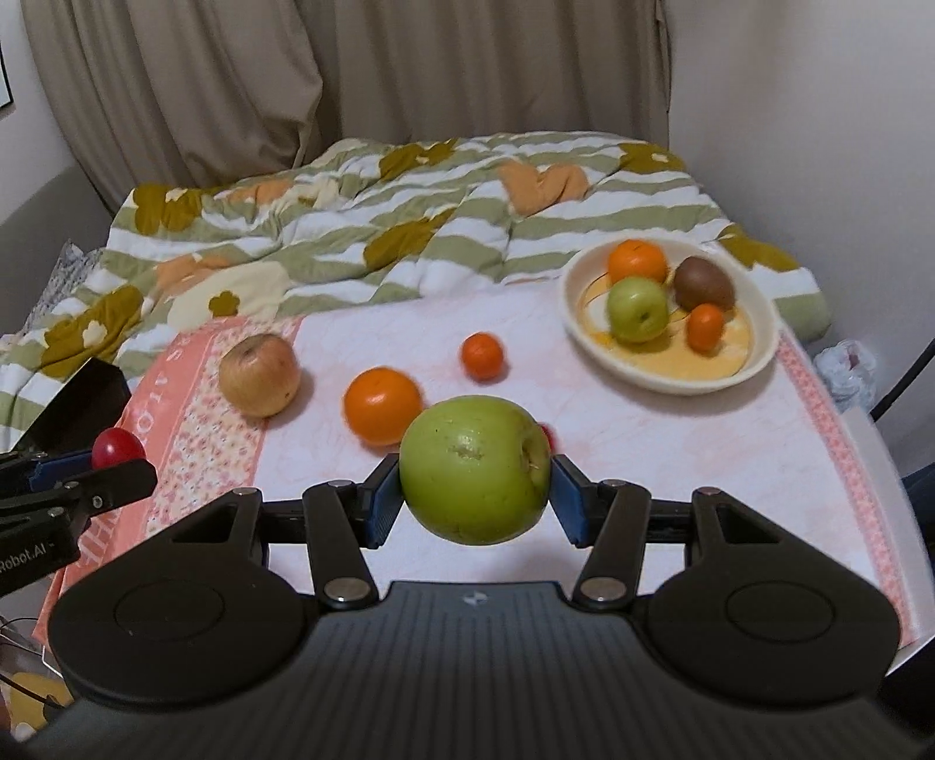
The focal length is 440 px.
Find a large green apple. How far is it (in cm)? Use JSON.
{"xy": [475, 460], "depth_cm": 11.3}
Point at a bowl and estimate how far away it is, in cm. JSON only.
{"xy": [589, 265], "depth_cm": 40.2}
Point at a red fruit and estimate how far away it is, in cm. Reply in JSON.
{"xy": [115, 447], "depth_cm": 14.2}
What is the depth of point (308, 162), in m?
1.33
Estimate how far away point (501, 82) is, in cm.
123.2
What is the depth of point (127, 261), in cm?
89.8
